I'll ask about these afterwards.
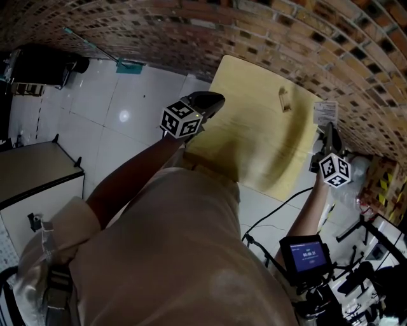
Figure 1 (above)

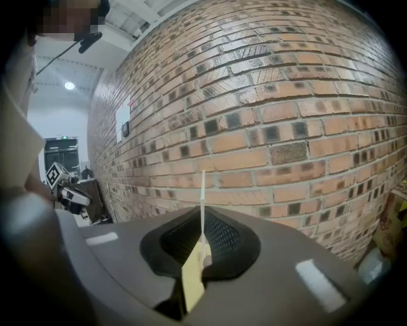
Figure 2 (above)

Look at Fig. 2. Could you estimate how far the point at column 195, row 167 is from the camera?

around 34.8 cm

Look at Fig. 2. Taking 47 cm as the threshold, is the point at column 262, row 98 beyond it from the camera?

no

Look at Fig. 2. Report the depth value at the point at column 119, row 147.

around 64.5 cm

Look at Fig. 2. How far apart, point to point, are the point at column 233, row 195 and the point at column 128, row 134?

around 72.0 cm

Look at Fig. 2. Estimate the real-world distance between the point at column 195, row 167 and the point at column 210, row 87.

around 29.3 cm

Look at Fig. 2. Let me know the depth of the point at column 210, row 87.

around 28.7 cm

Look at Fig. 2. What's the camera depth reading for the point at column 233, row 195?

around 29.9 cm

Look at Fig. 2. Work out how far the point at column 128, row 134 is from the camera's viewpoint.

around 54.4 cm

